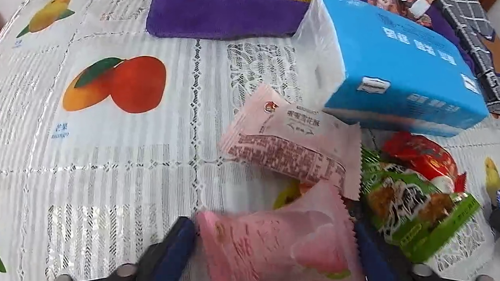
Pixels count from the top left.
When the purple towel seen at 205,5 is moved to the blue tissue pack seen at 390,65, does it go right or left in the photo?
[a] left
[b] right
b

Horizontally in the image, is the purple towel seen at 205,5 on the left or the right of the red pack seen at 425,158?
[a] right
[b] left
b

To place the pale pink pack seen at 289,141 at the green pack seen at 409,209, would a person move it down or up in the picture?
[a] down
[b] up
a

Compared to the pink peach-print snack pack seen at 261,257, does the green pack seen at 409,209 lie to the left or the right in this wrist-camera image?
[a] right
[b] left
a

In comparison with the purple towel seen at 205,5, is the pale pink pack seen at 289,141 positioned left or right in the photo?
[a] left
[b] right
b

